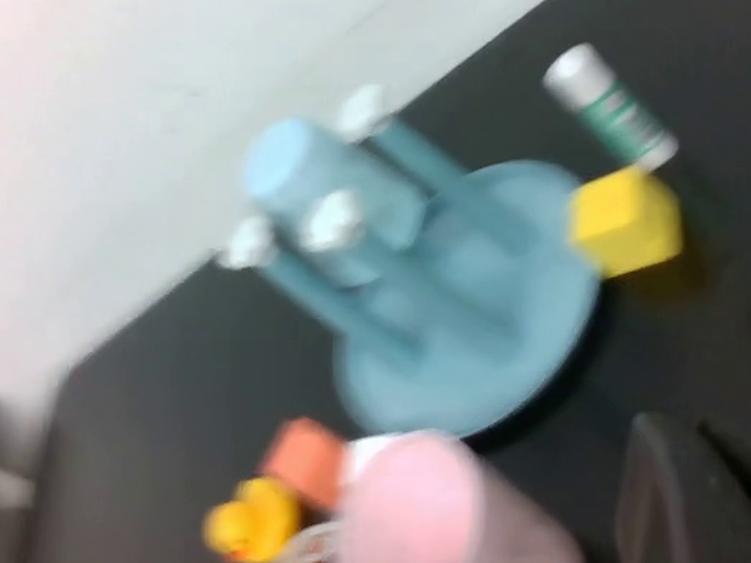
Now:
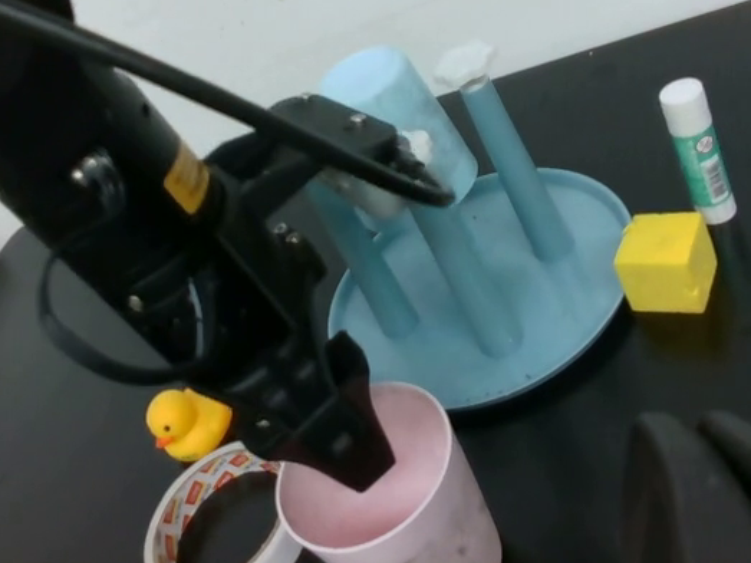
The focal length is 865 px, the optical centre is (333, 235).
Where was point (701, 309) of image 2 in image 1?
[676, 252]
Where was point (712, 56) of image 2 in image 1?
[604, 0]
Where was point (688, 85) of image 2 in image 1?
[577, 53]
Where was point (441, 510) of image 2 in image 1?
[488, 546]
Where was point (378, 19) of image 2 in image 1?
[293, 82]
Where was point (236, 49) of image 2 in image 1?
[178, 158]
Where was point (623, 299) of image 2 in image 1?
[601, 265]
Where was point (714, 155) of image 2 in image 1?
[630, 106]
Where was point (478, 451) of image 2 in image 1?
[520, 462]
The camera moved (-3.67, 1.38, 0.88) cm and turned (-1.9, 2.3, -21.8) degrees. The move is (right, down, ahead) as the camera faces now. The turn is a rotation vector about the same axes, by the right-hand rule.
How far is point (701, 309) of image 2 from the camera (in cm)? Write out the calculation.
In image 1: (676, 252)
Lens distortion: small
Without the rotation = (676, 252) rotated by (1.9, -2.3, 21.8) degrees = (612, 342)
Parallax in x = 612 − 701 = -89 px
Pixels from centre = 612 − 333 = 279 px
Depth = (focal length × move right − pixels from centre × move ahead) / parallax = (865 × (-3.67) − 279 × 0.88) / (-89) = (-3174.55 − 245.52) / (-89) = -3420.07 / (-89) = 38.4 cm
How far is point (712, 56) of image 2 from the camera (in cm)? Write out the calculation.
In image 1: (604, 0)
Lens distortion: small
Without the rotation = (604, 0) rotated by (1.9, -2.3, 21.8) degrees = (641, 84)
Parallax in x = 641 − 712 = -71 px
Pixels from centre = 641 − 333 = 308 px
Depth = (focal length × move right − pixels from centre × move ahead) / parallax = (865 × (-3.67) − 308 × 0.88) / (-71) = (-3174.55 − 271.04) / (-71) = -3445.59 / (-71) = 48.5 cm
